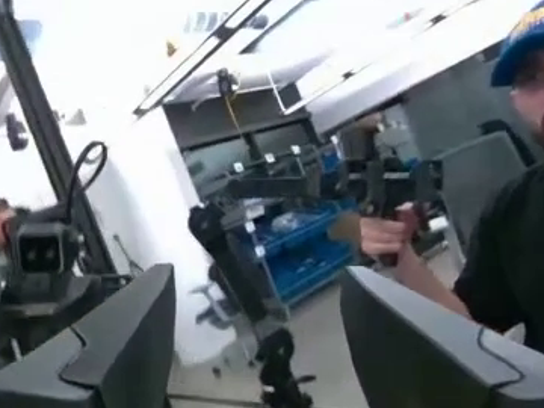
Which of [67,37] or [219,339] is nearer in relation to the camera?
[67,37]

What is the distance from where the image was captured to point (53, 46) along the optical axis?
3198 mm

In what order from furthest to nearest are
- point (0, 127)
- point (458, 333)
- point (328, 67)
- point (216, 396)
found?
point (328, 67) > point (0, 127) > point (216, 396) > point (458, 333)

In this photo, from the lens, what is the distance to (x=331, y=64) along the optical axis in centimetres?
565.0

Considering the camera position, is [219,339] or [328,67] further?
[328,67]

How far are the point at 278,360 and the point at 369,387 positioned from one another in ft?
2.70

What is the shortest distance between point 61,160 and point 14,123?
4251mm

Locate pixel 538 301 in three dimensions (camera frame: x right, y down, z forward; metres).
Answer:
(0.419, 0.155, 0.820)

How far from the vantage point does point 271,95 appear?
5742 mm

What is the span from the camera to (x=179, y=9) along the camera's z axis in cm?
375.6

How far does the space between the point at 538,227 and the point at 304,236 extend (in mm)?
4742

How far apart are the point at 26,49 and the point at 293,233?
4866 millimetres

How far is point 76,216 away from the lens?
2.384ft

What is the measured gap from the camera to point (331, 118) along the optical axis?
18.822ft

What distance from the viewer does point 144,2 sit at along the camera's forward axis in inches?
139.55

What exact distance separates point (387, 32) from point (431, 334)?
5.74 m

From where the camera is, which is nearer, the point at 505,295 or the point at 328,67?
the point at 505,295

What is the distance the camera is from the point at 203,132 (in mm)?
5241

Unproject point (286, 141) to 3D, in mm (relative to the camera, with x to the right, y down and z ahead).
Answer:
(148, -717, 5668)

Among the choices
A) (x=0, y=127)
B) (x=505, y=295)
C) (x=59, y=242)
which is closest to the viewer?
(x=59, y=242)

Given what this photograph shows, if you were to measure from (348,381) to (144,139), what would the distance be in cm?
292.4

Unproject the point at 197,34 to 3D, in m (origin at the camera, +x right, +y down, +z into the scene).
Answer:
(-0.597, -1.344, 3.828)

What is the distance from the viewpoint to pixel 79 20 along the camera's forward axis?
3062 millimetres
